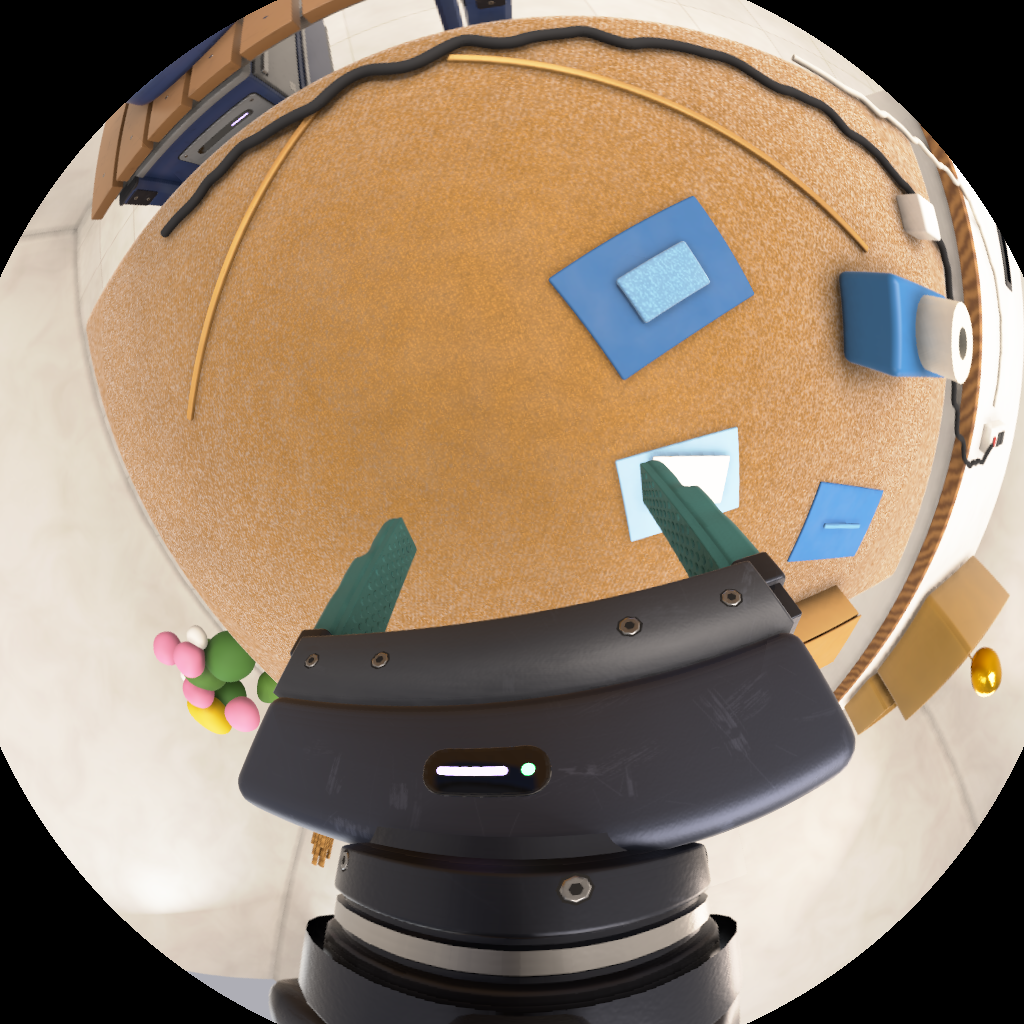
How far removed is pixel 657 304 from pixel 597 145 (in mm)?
164

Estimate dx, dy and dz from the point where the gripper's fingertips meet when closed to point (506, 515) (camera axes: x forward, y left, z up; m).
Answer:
(0.195, 0.010, -0.005)

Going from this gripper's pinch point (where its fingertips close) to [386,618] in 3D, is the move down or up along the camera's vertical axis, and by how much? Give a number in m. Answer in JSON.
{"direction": "down", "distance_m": 0.042}

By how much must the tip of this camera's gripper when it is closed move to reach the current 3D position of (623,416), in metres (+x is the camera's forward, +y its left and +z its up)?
(0.139, -0.098, 0.086)

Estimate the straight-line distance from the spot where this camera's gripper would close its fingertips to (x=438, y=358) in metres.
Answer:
0.188

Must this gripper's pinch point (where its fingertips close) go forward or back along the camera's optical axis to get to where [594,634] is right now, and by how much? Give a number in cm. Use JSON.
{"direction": "back", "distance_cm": 9.6}

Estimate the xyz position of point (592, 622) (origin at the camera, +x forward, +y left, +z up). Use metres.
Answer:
(0.059, -0.015, -0.020)

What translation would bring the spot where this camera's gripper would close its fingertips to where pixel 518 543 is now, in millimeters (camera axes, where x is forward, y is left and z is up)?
(212, -3, -35)

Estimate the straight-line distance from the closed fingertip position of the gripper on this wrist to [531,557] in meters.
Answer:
0.228

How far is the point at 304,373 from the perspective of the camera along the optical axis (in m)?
0.271

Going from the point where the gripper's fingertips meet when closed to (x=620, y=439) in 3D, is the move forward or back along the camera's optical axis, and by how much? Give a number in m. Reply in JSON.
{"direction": "forward", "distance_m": 0.151}

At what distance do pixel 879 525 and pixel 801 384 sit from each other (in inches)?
14.96

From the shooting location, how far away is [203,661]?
0.696 m

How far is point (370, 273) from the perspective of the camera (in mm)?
227

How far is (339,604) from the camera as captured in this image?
0.342 ft

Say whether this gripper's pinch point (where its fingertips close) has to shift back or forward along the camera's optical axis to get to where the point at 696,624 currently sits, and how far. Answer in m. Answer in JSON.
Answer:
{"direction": "back", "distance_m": 0.101}

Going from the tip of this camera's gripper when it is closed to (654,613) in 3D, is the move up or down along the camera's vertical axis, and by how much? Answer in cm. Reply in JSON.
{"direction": "down", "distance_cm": 2.0}

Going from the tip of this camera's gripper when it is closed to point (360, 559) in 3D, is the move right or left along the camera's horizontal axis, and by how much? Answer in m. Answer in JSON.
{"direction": "left", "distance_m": 0.066}

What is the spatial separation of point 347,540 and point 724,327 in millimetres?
462

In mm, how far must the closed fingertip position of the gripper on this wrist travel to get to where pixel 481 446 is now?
172
